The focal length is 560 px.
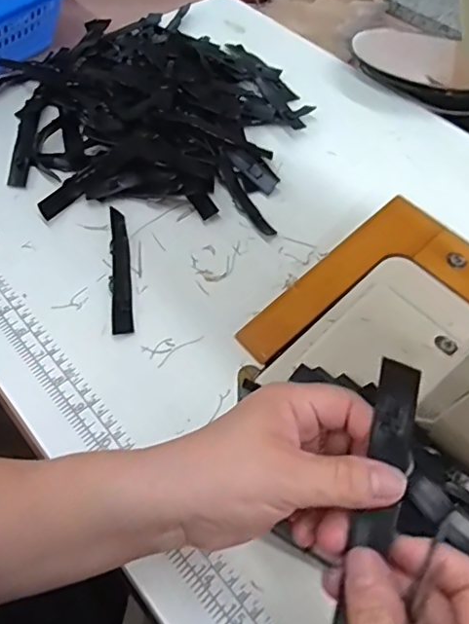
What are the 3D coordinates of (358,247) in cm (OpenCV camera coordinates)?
(10.2, -5.5, 47.9)

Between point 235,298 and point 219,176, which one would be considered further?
point 219,176

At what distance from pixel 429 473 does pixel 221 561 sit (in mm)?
134

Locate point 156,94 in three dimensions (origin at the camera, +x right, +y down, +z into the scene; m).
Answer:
(-0.077, -0.218, 0.535)

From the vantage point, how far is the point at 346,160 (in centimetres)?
57.7

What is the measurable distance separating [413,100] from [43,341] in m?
0.49

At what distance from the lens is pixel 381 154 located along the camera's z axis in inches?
23.28

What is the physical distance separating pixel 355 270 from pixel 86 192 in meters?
0.24

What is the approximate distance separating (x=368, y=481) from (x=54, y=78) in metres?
0.50

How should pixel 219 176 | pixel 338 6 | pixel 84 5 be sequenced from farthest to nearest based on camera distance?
pixel 338 6 → pixel 84 5 → pixel 219 176

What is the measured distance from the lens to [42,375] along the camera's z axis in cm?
40.7

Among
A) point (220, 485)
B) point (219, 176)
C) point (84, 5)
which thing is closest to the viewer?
point (220, 485)

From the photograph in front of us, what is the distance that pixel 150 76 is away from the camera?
1.775ft

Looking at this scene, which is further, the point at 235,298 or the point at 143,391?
the point at 235,298

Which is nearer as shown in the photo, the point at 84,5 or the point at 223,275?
the point at 223,275

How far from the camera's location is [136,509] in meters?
0.28

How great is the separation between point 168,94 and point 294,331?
26.8 cm

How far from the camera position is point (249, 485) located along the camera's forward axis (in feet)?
0.87

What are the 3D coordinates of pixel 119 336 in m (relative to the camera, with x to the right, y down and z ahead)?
(-0.087, 0.017, 0.428)

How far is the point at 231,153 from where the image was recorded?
1.730 feet

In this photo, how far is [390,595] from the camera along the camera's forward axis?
264mm

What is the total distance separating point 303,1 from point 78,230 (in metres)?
0.56

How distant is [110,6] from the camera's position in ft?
2.27
